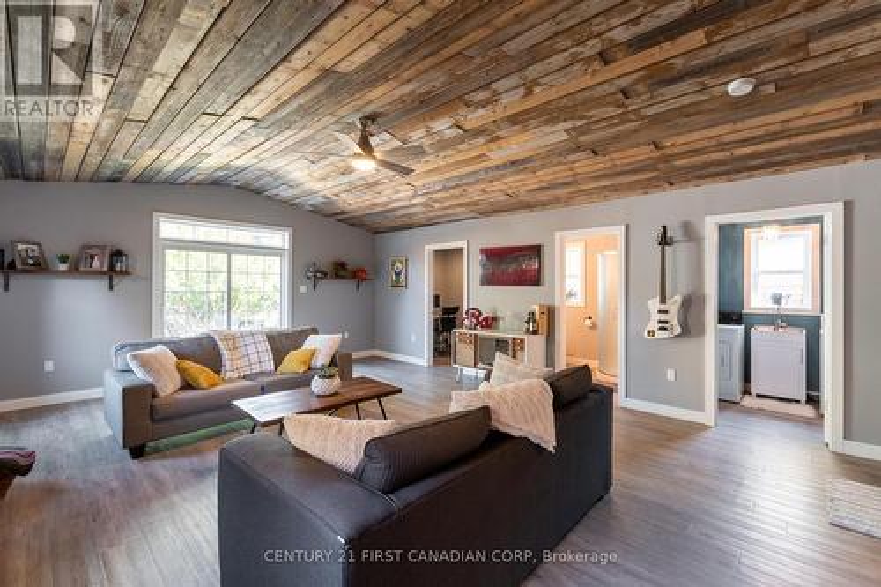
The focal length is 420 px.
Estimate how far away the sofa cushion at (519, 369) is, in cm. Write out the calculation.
Edges: (495, 354), (551, 373)
Actual span ≈ 36.9 cm
Span in the image = √((551 − 495)² + (373 − 354)²) = 59 px
Depth = focal length × actual span / span in the image = 420 × 36.9 / 59 = 262.7 cm
